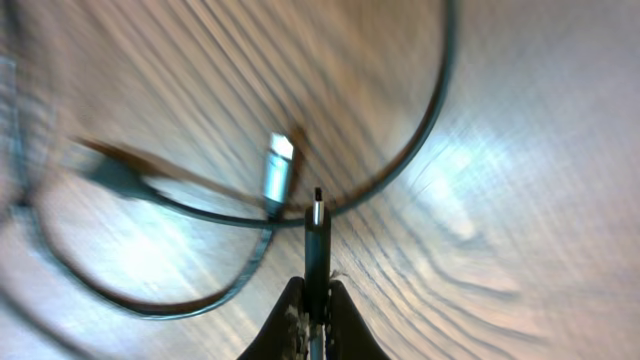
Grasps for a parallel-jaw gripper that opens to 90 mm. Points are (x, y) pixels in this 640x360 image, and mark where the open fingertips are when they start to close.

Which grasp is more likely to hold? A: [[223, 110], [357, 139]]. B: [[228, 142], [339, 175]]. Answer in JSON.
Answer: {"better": "B", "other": "slips"}

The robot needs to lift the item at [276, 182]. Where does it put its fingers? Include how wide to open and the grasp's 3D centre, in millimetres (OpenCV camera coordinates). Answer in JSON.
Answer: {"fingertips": [[231, 153], [330, 191]], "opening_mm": 47, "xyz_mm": [-18, -4, 145]}

